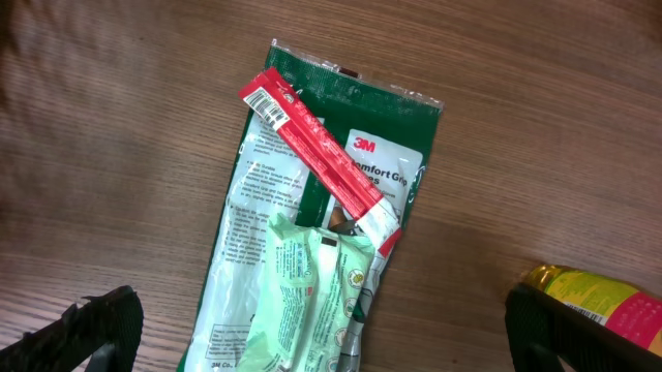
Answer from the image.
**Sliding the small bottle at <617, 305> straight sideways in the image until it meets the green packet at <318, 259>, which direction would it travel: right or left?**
Left

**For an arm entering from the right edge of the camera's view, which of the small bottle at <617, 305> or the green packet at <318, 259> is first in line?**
The small bottle

